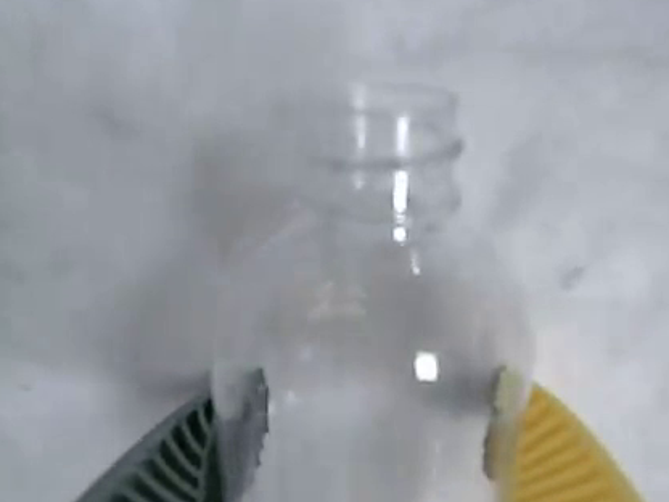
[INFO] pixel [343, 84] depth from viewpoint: 110 millimeters
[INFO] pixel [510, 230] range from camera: 116 millimeters
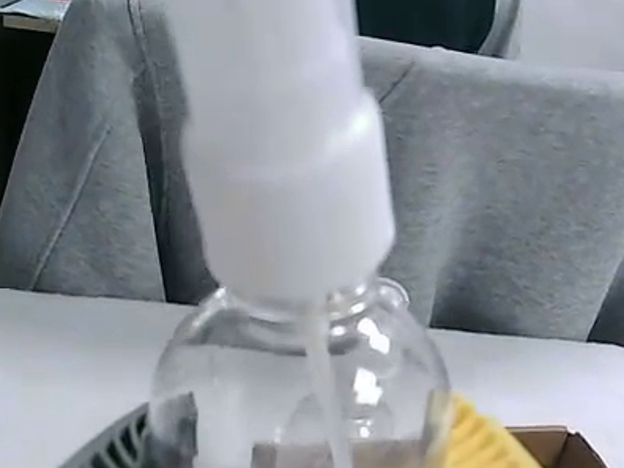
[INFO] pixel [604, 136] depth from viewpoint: 454 millimeters
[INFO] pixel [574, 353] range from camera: 507 millimeters
